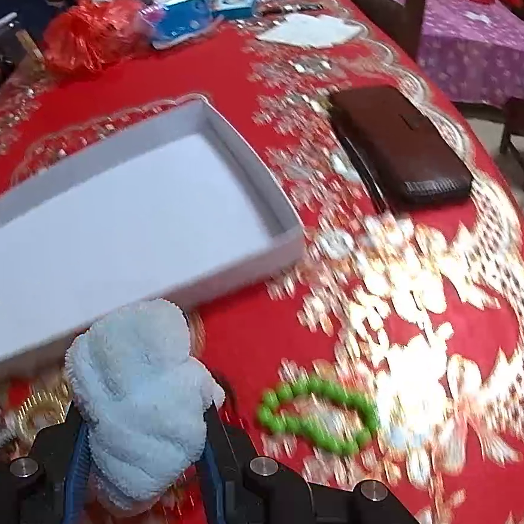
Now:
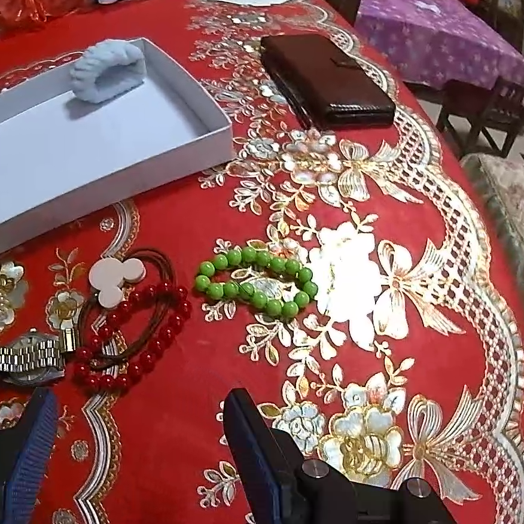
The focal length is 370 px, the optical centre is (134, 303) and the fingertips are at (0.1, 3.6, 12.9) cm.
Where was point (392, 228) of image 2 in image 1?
[465, 342]
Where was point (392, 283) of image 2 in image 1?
[457, 409]
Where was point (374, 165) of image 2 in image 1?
[452, 260]
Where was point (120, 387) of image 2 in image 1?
[175, 516]
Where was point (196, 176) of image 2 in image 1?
[264, 281]
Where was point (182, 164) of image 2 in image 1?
[249, 272]
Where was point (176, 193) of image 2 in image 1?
[244, 303]
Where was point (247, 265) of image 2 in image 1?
[312, 395]
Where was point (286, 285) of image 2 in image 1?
[349, 416]
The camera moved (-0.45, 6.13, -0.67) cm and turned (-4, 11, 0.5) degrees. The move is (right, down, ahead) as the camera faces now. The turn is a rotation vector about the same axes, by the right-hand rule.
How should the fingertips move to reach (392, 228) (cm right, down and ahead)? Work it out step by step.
Match in image 1: (465, 342)
Lens distortion: too large to triangulate
Depth by eye ≈ 20.5 cm
Right of the camera ≈ 17.7 cm
Down from the camera ≈ -5.2 cm
Offset = (right, down, depth) − fingertips = (17.7, -5.2, 20.5) − (0.1, 3.6, 12.9) = (17.6, -8.8, 7.6) cm
Between the fingers? no
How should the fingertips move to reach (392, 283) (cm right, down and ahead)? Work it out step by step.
Match in image 1: (457, 409)
Lens distortion: too large to triangulate
Depth by eye ≈ 19.0 cm
Right of the camera ≈ 16.1 cm
Down from the camera ≈ -1.3 cm
Offset = (right, down, depth) − fingertips = (16.1, -1.3, 19.0) − (0.1, 3.6, 12.9) = (16.0, -4.9, 6.1) cm
Between the fingers? no
